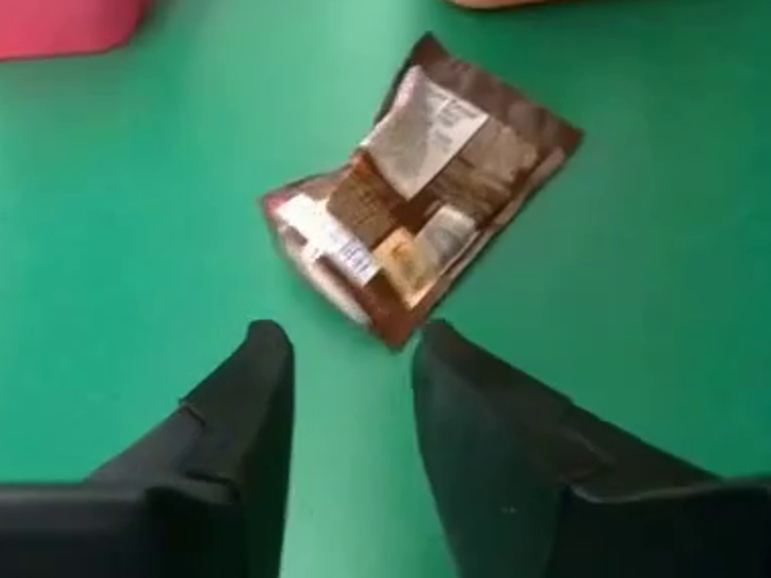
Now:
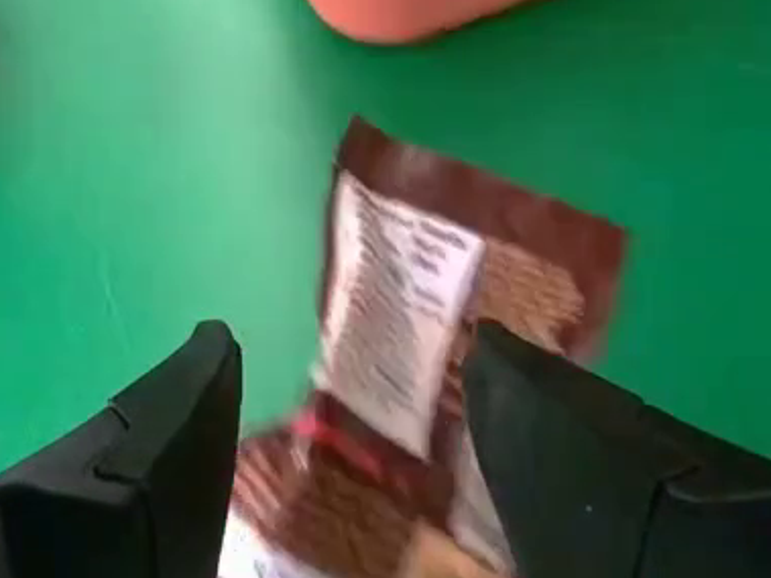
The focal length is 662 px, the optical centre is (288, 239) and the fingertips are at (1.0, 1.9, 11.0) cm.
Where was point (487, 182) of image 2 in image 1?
[498, 85]
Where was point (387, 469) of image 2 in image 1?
[388, 197]
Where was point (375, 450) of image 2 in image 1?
[385, 187]
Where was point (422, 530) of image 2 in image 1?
[400, 230]
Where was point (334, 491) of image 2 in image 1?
[358, 195]
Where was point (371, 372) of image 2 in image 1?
[394, 153]
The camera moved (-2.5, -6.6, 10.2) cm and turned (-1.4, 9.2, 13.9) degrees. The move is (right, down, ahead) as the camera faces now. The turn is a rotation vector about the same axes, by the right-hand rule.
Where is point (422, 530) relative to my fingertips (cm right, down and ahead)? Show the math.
Same point in image 1: (400, 230)
Lens distortion: small
With the camera's turn undone = (400, 230) rotated by (1.4, -9.2, -13.9) degrees = (286, 201)
Disparity in y = 201 - 530 = -329 px
Pixels from centre = 201 - 239 = -38 px
Depth = (focal length * move down - pixels from centre * move ahead) / disparity = (662 * (-6.6) - (-38) * 10.2) / (-329) = (-4369.2 - (-387.6)) / (-329) = -3981.6 / (-329) = 12.1 cm
Right of the camera = (x - centre x) * depth / focal length = (422 - 288) * 12.1 / 662 = 2.4 cm
Down from the camera = (y - centre y) * depth / focal length = (530 - 239) * 12.1 / 662 = 5.3 cm
From the fingertips = (right, down, depth) - fingertips = (2.4, 5.3, 12.1) - (1.0, 1.9, 11.0) = (1.4, 3.4, 1.1) cm
Is that point where the fingertips would close? no
